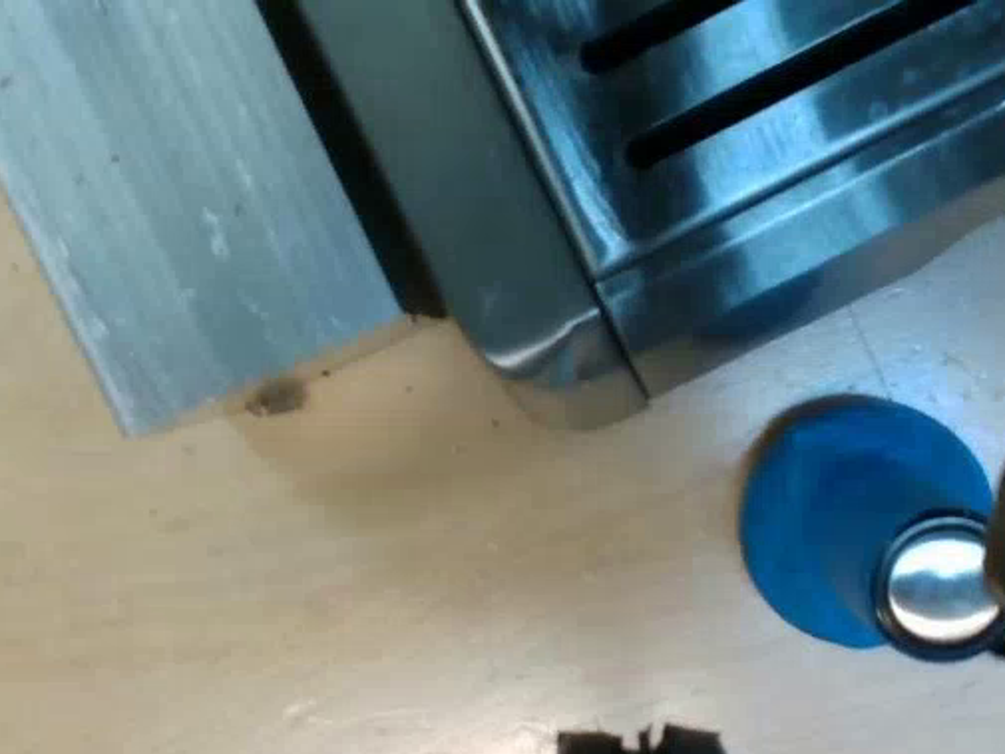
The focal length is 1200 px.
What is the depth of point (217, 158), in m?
0.18
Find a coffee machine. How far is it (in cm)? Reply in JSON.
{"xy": [490, 219], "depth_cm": 17.8}
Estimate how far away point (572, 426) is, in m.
0.23
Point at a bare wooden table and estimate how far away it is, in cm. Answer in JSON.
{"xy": [251, 657], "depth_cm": 25.0}
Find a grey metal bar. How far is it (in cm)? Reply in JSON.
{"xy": [172, 199], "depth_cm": 18.2}
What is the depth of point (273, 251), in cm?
18.3
